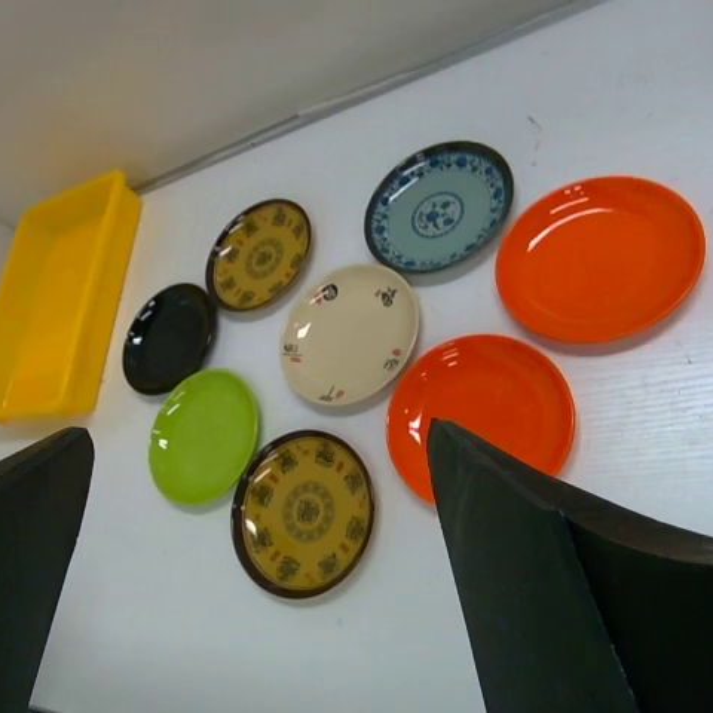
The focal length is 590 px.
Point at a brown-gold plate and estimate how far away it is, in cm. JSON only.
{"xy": [303, 501], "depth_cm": 54.3}
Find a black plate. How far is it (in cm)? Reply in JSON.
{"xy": [173, 330], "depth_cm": 73.6}
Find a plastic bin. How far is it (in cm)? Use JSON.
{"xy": [43, 348], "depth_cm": 89.1}
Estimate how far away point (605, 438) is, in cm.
42.7
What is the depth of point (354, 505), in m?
0.514
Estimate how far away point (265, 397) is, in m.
0.620
